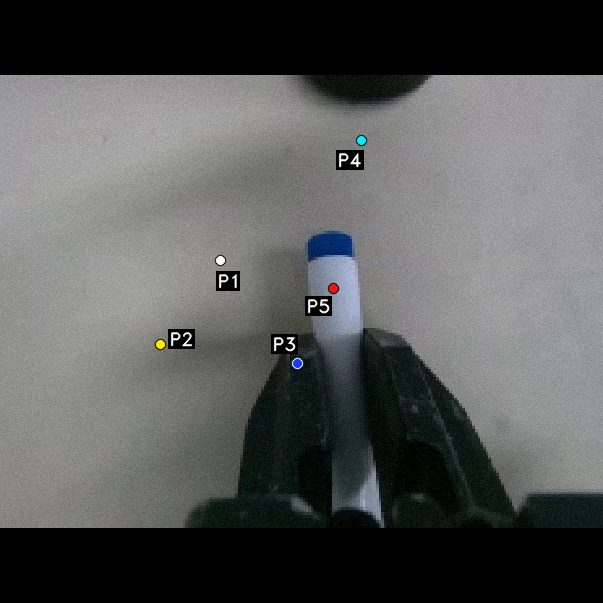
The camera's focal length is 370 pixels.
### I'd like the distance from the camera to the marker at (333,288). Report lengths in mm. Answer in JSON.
{"result_mm": 95}

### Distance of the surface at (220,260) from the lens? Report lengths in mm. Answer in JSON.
{"result_mm": 115}

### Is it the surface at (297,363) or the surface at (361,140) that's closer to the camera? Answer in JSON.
{"result": "surface at (297,363)"}

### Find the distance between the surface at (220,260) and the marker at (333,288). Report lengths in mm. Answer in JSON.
{"result_mm": 40}

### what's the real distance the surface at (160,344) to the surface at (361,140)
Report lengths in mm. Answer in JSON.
{"result_mm": 93}

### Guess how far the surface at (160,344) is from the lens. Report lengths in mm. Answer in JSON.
{"result_mm": 108}

